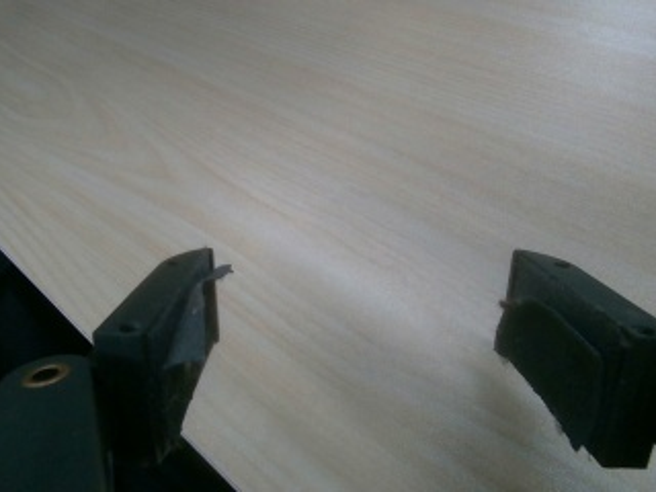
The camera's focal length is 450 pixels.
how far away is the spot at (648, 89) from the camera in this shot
15.2 centimetres.
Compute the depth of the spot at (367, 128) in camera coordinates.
16.8 centimetres.
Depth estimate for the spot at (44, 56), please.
23.6 centimetres.
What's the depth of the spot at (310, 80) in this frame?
18.6 centimetres.
